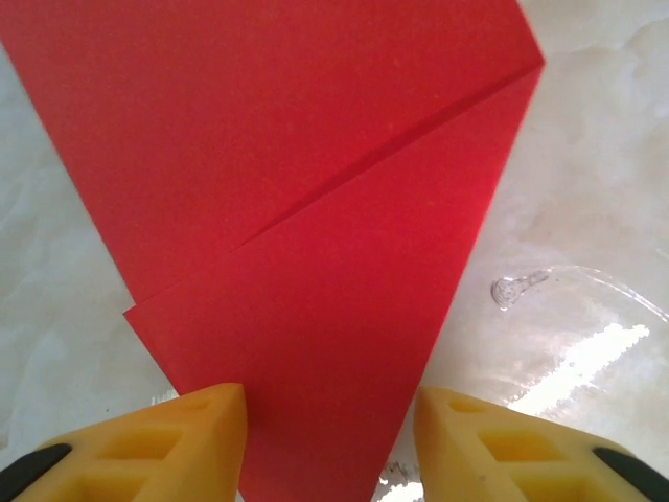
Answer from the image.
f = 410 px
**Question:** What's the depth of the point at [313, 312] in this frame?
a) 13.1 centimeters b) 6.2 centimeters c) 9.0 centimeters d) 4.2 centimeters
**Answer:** c

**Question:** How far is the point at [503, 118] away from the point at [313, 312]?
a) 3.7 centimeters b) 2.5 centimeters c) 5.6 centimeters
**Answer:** c

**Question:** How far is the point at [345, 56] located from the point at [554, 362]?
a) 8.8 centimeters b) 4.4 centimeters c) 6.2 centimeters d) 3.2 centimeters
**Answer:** a

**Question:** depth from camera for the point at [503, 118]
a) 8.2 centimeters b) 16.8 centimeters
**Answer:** a

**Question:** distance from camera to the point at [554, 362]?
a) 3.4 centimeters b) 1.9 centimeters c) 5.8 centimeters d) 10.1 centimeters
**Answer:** d

